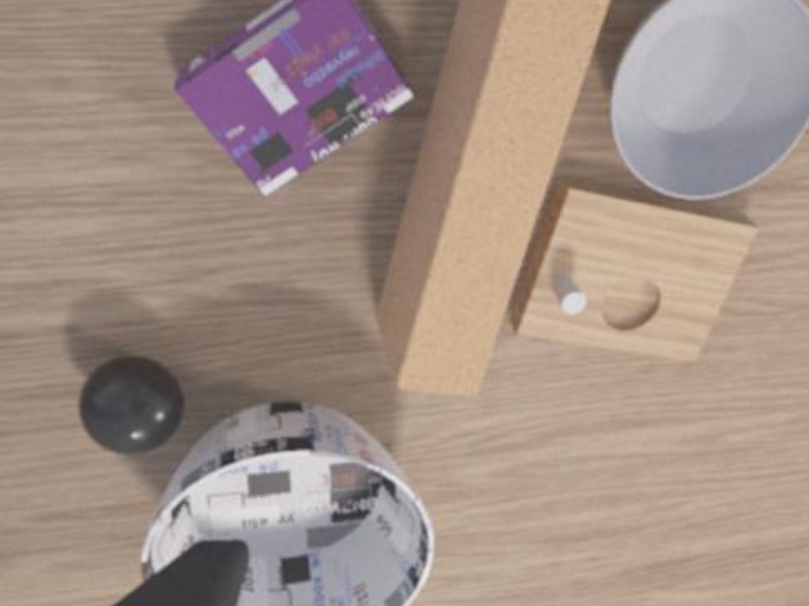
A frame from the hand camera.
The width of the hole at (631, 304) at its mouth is 0.030 m.
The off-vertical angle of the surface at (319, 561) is 22°.
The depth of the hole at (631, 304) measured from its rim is 0.005 m.
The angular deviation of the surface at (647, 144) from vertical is 50°.
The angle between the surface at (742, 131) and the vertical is 52°.
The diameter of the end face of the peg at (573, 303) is 0.011 m.
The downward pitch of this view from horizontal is 59°.
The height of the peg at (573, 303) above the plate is 0.018 m.
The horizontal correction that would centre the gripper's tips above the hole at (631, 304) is 0.194 m.
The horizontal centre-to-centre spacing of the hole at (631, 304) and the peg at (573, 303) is 0.038 m.
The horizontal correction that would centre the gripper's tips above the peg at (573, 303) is 0.161 m.
